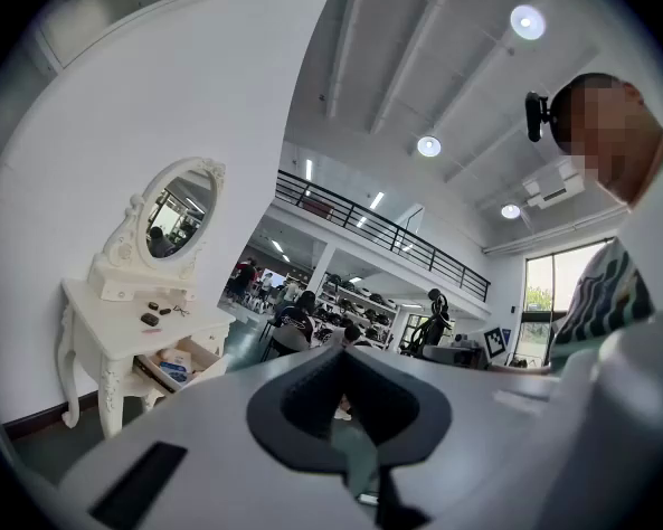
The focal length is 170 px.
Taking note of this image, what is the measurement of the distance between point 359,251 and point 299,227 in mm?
1510

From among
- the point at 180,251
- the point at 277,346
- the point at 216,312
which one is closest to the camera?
the point at 180,251

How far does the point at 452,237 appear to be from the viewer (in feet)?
15.58

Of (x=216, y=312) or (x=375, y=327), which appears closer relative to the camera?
(x=216, y=312)

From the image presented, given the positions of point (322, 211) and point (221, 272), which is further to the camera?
point (322, 211)

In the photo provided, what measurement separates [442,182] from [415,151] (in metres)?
1.37

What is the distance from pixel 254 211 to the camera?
65.10 inches

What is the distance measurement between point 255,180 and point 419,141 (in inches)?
143.50

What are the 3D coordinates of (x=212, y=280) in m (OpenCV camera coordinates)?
(-1.100, 0.143, 1.390)

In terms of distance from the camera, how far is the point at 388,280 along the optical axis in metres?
4.44

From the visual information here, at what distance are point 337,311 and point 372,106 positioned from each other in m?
5.58

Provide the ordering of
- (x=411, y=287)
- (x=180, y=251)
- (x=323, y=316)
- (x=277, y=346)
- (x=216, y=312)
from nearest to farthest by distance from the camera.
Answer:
1. (x=180, y=251)
2. (x=216, y=312)
3. (x=277, y=346)
4. (x=323, y=316)
5. (x=411, y=287)

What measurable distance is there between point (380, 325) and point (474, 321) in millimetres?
3783

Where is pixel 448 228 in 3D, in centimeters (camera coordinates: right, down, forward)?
(389.6, -120.4, 482.6)

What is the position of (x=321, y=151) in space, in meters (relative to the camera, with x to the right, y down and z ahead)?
(-0.338, -3.557, 4.673)

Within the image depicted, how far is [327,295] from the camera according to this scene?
3821 mm

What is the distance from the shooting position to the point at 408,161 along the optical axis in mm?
4398

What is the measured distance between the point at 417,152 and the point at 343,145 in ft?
7.36

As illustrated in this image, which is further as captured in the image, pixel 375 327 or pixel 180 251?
pixel 375 327

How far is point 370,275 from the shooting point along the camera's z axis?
4727 mm

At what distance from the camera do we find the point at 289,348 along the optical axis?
6.085 feet

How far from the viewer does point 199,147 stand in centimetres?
63.2

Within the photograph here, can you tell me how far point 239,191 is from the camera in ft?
3.95
